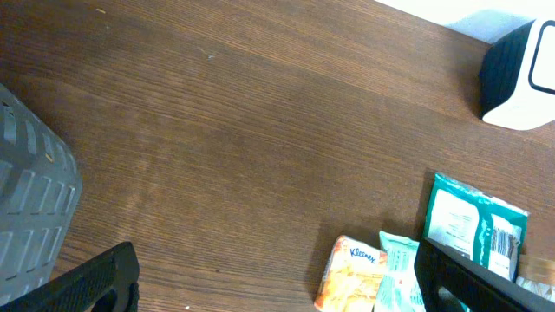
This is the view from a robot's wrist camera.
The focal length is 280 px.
Is the horizontal gap from the barcode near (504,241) to the right edge bigger than half the image width?
No.
Does a rightward nudge carry the barcode toward the centre or away from the centre of the image?
Away from the centre.
Which side edge, right or left, would the grey basket near (41,183) leave the frame through if it took the longest horizontal path out?
Right.
